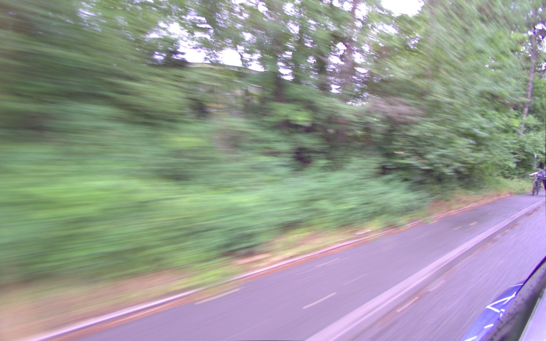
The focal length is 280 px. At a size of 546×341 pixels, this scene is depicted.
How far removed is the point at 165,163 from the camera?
4.66 metres

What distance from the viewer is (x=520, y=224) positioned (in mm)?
7446

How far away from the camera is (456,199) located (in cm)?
1027

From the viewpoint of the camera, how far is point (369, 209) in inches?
237

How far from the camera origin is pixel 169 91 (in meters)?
4.76

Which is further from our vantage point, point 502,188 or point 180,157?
point 502,188

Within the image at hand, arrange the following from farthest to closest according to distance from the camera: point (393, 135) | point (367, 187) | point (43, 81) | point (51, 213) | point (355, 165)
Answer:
point (393, 135), point (355, 165), point (367, 187), point (43, 81), point (51, 213)

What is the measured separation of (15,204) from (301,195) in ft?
13.4

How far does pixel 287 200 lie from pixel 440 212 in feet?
17.6

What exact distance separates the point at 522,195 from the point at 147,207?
55.0 feet

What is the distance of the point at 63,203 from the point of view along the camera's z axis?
2.91 meters

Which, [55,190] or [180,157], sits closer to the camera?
[55,190]

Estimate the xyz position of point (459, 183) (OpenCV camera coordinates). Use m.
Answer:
(7.88, 0.67, 11.68)

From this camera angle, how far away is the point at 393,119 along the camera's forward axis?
7.85 m

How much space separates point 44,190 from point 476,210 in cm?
1081

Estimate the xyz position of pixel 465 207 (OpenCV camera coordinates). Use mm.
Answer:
(6531, 1277, 9374)

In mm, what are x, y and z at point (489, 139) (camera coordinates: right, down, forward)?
(8898, -1086, 11420)

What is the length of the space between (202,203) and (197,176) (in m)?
0.93

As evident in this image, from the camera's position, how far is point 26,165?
10.6ft

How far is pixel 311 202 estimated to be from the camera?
5735mm

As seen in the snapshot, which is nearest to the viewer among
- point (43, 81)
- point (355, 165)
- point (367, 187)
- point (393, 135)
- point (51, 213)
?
point (51, 213)

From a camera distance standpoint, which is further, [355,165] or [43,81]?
[355,165]

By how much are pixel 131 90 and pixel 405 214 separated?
6.42 meters
